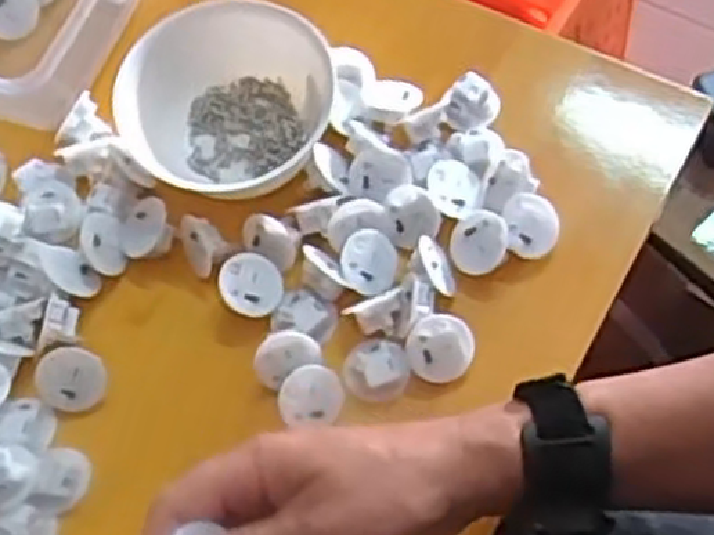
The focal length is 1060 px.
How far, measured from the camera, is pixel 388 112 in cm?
58.2

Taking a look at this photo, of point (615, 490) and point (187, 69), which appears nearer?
point (615, 490)

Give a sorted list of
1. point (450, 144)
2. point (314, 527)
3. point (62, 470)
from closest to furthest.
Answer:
point (314, 527) < point (62, 470) < point (450, 144)

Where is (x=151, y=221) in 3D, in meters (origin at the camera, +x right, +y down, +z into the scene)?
(-0.107, -0.023, 0.571)

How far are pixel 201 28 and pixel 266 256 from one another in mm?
133

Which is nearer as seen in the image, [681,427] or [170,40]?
[681,427]

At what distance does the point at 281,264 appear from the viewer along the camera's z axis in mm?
557

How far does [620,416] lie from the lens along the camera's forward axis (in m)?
0.427

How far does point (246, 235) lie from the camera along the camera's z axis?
55.9 cm

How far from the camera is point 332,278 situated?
0.536 m

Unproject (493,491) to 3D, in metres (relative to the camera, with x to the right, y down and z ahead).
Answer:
(0.056, 0.092, 0.428)

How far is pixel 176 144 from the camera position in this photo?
603 millimetres

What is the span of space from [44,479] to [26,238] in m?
0.131

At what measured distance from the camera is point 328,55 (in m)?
0.575

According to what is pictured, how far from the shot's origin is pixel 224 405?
0.543m

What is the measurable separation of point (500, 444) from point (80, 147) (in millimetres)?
296

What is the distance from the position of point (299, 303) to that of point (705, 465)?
0.718ft

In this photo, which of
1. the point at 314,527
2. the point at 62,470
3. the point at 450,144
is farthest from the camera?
the point at 450,144

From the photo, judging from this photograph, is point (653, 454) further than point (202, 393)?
No

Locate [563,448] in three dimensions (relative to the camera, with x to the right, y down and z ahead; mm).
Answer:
(85, 74, 425)

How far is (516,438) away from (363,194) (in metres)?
0.186

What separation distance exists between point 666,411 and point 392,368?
0.146 meters

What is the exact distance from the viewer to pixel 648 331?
84.9cm
